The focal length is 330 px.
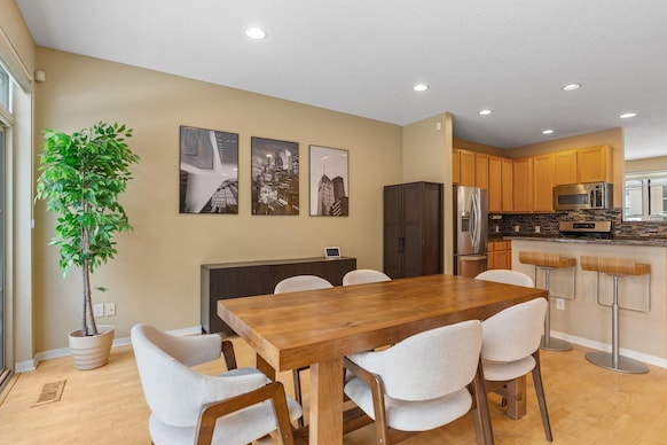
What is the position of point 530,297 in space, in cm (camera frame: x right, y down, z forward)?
(117, 45, 196)

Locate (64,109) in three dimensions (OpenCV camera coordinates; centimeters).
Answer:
(-239, -100, 301)

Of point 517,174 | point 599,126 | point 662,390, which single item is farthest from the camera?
point 517,174

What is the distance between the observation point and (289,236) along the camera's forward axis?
412 cm

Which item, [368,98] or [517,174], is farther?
[517,174]

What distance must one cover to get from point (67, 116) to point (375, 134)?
3.52 meters

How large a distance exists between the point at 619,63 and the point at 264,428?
13.3ft

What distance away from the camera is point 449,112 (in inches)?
174

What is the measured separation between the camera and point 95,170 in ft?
8.83

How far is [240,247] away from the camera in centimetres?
381

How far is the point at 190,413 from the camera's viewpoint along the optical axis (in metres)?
1.11

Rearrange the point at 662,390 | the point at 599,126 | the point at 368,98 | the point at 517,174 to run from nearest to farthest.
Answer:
1. the point at 662,390
2. the point at 368,98
3. the point at 599,126
4. the point at 517,174

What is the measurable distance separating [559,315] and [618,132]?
3421 mm

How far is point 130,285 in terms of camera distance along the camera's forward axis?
324 centimetres

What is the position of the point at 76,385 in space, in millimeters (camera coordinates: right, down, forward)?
(-1892, 1203, 2471)

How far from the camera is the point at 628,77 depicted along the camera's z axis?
3.28m

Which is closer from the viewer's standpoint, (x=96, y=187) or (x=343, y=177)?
(x=96, y=187)

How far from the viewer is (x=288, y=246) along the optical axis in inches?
162

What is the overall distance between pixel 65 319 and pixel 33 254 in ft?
2.08

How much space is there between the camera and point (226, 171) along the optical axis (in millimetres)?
3703

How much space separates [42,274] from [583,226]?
7.04 metres

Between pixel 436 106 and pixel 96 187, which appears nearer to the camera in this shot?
pixel 96 187

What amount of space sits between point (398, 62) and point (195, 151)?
7.33 feet
